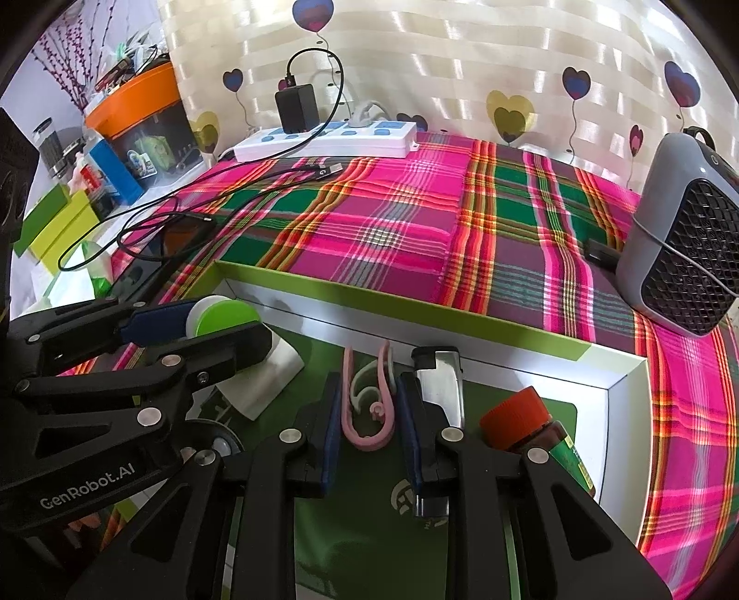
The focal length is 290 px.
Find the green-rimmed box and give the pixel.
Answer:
(619, 369)

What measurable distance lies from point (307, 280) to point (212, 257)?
0.13 m

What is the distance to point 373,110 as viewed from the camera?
1.044ft

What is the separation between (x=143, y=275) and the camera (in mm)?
197

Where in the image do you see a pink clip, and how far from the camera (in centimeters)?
(367, 406), 11.5 centimeters

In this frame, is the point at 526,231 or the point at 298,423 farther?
the point at 526,231

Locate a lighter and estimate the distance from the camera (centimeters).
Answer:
(441, 379), 11.8 centimeters

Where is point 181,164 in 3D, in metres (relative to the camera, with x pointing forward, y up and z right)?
(0.369, 0.253, -0.324)

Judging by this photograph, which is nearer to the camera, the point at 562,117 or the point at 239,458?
the point at 239,458

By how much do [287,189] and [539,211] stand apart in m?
0.24

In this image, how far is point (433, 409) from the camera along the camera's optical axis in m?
0.09

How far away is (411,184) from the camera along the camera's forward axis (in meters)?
0.24

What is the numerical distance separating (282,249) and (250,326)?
10.7 cm

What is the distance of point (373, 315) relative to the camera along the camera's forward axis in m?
0.13

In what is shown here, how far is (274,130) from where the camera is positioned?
1.158ft

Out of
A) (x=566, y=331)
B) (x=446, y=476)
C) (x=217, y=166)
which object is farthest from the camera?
(x=217, y=166)

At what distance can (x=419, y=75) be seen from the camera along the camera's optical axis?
0.27 m

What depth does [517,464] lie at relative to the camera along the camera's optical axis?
0.07 m

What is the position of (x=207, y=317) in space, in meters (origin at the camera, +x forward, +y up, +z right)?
(0.112, -0.003, -0.071)

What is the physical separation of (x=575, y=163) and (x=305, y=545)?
1.553 ft
